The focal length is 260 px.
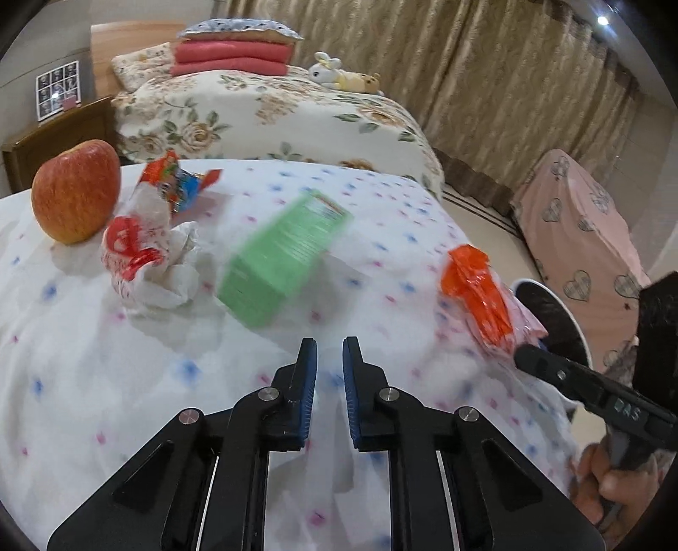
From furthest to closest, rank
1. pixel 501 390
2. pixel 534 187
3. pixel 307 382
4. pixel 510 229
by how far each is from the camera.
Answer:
pixel 510 229 > pixel 534 187 > pixel 501 390 > pixel 307 382

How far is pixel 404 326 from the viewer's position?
6.69 inches

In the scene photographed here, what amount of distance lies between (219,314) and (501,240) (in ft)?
6.200

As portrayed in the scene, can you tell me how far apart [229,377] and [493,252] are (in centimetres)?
163.4

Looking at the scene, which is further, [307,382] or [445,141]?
[445,141]

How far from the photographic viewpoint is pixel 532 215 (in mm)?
1449

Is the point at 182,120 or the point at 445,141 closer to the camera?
the point at 182,120

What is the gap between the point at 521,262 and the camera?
1.384m

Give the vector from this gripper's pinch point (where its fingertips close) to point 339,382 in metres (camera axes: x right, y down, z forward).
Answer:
(0.007, 0.022, 0.004)

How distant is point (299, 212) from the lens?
14.8 cm

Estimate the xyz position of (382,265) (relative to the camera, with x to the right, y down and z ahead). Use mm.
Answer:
(45, -10, 207)

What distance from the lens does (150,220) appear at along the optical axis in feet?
0.363

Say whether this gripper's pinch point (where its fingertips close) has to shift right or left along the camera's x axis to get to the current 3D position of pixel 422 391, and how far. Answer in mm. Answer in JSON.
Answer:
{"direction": "right", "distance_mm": 58}

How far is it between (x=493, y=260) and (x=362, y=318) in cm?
146.6

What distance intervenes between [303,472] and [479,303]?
5.83 inches

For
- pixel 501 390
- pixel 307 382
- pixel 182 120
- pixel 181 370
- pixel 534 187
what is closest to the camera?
pixel 307 382

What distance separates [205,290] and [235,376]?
6.0 centimetres

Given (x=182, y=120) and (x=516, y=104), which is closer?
(x=182, y=120)

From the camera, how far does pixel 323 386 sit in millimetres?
131

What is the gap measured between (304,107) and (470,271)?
81.1 cm

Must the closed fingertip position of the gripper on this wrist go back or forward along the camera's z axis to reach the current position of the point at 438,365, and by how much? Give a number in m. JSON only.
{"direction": "forward", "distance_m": 0.024}

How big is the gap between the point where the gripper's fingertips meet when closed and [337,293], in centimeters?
5.4

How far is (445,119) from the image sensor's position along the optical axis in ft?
4.905

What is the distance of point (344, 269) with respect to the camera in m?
0.195

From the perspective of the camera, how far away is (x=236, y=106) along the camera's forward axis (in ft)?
2.381

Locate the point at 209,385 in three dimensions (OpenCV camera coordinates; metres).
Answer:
(-0.059, 0.054, 0.115)

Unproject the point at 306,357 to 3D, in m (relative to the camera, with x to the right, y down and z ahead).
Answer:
(-0.008, 0.031, 0.098)
